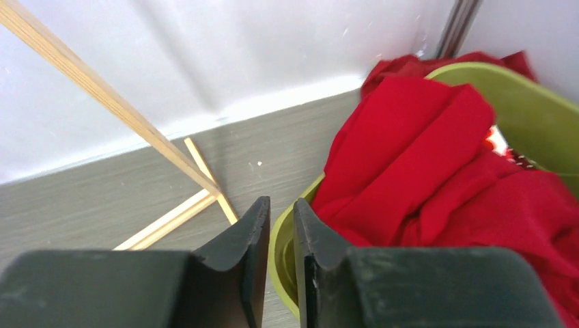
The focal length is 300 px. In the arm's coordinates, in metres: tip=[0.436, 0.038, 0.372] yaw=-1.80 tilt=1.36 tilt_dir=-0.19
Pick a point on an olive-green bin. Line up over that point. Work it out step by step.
Olive-green bin: at (537, 115)
Going straight down, the gripper lands at: (324, 283)
Offset right in the image ≈ 0.286 m
Offset up in the image ≈ 0.173 m
Image right, in the arm's axes = (cos(yaw), sin(yaw)) = (cos(-1.80), sin(-1.80)) = (-0.227, -0.974)
Image up, in the arm's axes = (-sin(yaw), cos(yaw)) = (0.974, -0.227)
Move = offset right × image right + offset up × image up = 0.286 × (-0.227, -0.974) + 0.173 × (0.974, -0.227) = (0.104, -0.318) m
Goal = tip + move = (0.436, 0.038) + (0.104, -0.318) = (0.540, -0.280) m
Distance to move = √(0.104² + (-0.318)²) = 0.335 m
Lined up to begin with (within 0.02 m)? 0.335 ≥ 0.02, so no
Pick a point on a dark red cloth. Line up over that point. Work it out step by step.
Dark red cloth: at (418, 190)
Going straight down, the gripper lands at: (324, 283)
Offset right in the image ≈ 0.112 m
Offset up in the image ≈ 0.063 m
Image right, in the arm's axes = (cos(yaw), sin(yaw)) = (cos(-1.80), sin(-1.80)) = (-0.227, -0.974)
Image up, in the arm's axes = (-sin(yaw), cos(yaw)) = (0.974, -0.227)
Move = offset right × image right + offset up × image up = 0.112 × (-0.227, -0.974) + 0.063 × (0.974, -0.227) = (0.036, -0.123) m
Goal = tip + move = (0.436, 0.038) + (0.036, -0.123) = (0.472, -0.085) m
Distance to move = √(0.036² + (-0.123)²) = 0.128 m
Lined up to begin with (within 0.02 m)? 0.128 ≥ 0.02, so no
